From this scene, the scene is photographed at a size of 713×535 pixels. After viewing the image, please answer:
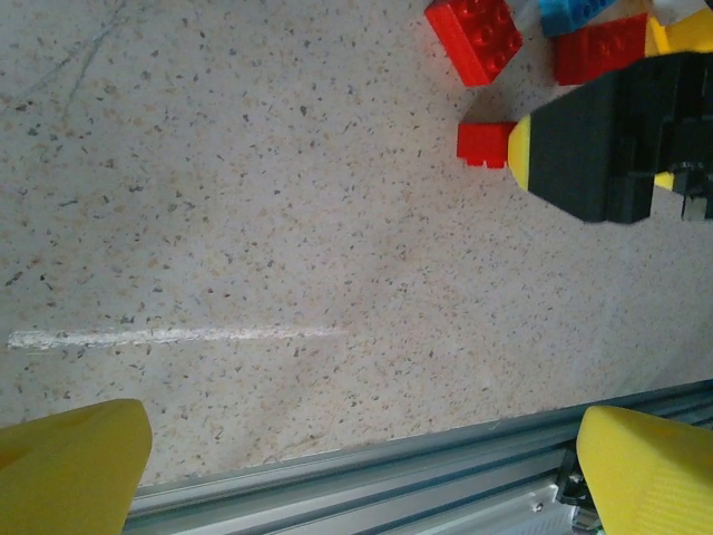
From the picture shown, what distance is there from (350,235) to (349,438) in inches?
5.19

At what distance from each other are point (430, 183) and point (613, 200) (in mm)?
100

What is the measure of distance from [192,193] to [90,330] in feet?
0.234

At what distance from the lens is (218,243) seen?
19.9 cm

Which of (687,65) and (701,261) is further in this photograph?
(701,261)

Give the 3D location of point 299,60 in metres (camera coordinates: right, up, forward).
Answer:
(-0.026, 0.093, 0.195)

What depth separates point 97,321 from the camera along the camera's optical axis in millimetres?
181

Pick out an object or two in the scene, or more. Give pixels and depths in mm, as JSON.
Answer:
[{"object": "small red brick", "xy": [485, 144], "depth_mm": 241}]

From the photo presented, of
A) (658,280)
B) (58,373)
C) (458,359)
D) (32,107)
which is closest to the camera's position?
(32,107)

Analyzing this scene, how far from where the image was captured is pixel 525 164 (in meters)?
0.203

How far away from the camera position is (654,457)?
0.230ft

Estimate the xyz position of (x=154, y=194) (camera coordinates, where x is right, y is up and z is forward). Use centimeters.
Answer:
(-8.4, 3.0, 18.0)

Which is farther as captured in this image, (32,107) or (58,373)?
(58,373)

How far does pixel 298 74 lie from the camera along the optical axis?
7.74 inches

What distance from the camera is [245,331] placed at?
21.7 cm

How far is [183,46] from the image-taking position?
17.0cm

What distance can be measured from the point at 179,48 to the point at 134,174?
5.3 centimetres

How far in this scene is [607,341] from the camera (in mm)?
417
